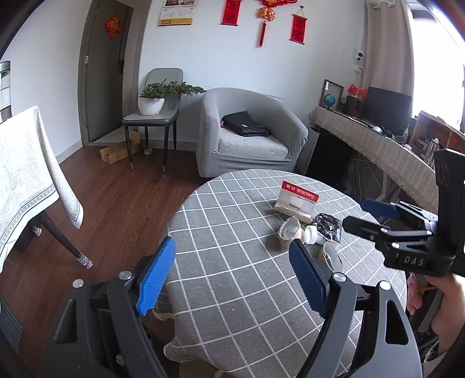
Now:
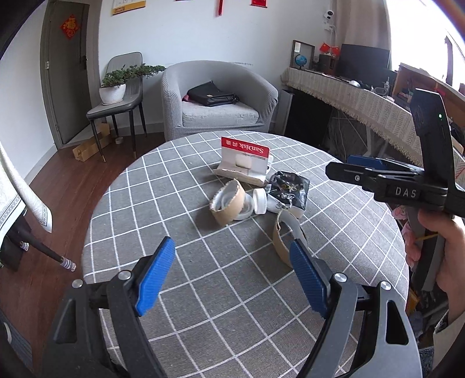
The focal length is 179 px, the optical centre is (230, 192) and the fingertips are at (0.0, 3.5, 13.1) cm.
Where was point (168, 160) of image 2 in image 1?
[232, 190]
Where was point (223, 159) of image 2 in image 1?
[279, 198]
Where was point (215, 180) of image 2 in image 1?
[274, 214]
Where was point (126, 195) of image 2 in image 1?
[201, 216]
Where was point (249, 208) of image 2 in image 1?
[302, 239]
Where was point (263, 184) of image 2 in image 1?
[311, 222]
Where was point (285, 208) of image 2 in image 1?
[327, 241]
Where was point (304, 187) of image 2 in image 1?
[339, 227]
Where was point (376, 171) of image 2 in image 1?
[390, 233]
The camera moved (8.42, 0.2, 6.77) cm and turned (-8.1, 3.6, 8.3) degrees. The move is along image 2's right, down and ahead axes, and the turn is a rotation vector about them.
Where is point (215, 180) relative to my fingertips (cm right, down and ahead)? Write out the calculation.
Match in image 1: (274, 214)
Lens distortion: small
With the camera's turn undone = (274, 214) rotated by (8.1, -3.6, -8.3) degrees = (263, 183)
Parallax in x = 263 - 215 = 48 px
Pixels from centre = 263 - 230 = 33 px
Depth = (focal length · move right - pixels from centre · move ahead) / parallax = (179 · 8.42 - 33 · 6.77) / 48 = (1507.18 - 223.41) / 48 = 1283.77 / 48 = 26.7 cm
Right of the camera = (x - centre x) · depth / focal length = (215 - 230) · 26.7 / 179 = -2.2 cm
Down from the camera = (y - centre y) · depth / focal length = (180 - 192) · 26.7 / 179 = -1.8 cm
Offset = (right, down, depth) - fingertips = (-2.2, -1.8, 26.7) - (0.0, 3.5, 13.1) = (-2.2, -5.3, 13.6) cm
Would closing now pinch that exact spot? no
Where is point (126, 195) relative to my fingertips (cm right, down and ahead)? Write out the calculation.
Match in image 1: (201, 216)
Lens distortion: too large to triangulate
Depth ≈ 22.1 cm
Right of the camera ≈ -14.7 cm
Down from the camera ≈ 0.4 cm
Offset = (right, down, depth) - fingertips = (-14.7, 0.4, 22.1) - (0.0, 3.5, 13.1) = (-14.7, -3.1, 9.0) cm
Would closing now pinch that exact spot? no
